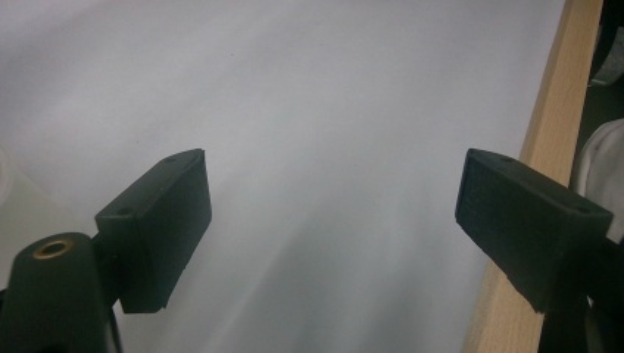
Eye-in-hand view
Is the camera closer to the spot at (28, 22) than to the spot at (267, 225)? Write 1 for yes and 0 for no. 0
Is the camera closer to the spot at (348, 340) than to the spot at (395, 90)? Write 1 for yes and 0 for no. 1
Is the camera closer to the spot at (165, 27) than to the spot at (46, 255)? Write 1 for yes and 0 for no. 0
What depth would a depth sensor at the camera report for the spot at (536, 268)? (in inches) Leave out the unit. 2.9
